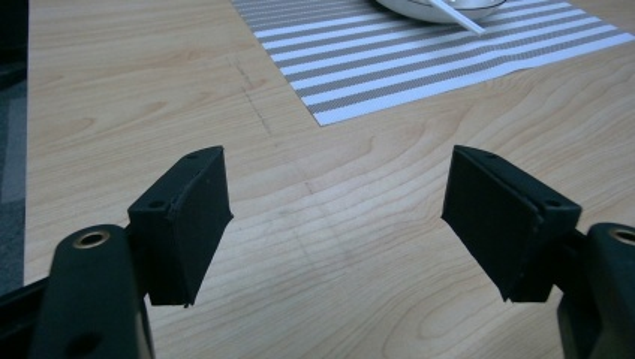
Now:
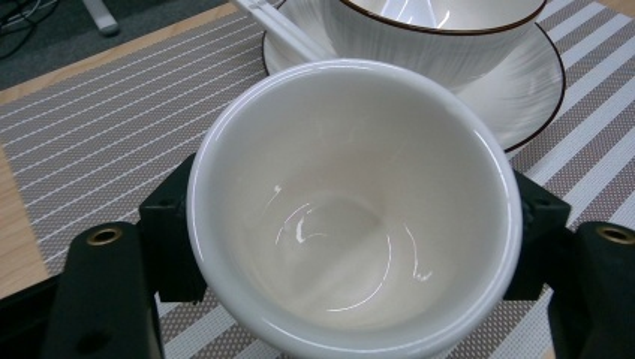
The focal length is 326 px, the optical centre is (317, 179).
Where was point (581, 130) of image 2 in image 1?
[520, 35]
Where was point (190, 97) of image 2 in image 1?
out of view
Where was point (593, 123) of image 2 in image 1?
[528, 34]
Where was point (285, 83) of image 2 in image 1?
out of view
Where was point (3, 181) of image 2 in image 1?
out of view
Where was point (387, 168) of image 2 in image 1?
out of view
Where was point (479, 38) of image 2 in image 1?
out of view
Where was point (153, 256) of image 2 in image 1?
on the gripper
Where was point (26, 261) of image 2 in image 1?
[237, 19]
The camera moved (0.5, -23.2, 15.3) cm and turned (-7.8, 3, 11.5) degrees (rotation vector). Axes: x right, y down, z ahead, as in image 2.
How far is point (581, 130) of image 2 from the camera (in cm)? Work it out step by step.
Same point in image 1: (520, 35)
Lens distortion: small
Without the rotation = (520, 35) rotated by (7.8, -3, -11.5) degrees = (474, -55)
Shift in y = -55 - 130 = -185 px
Pixels from centre = -55 - 179 = -234 px
Depth = (focal length · move down - pixels from centre · move ahead) / shift = (326 · (-23.2) - (-234) · 15.3) / (-185) = (-7563.2 - (-3580.2)) / (-185) = -3983 / (-185) = 21.5 cm
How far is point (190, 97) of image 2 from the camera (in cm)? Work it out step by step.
Same point in image 1: out of view, so can't triangulate
Estimated depth ≈ 21.7 cm
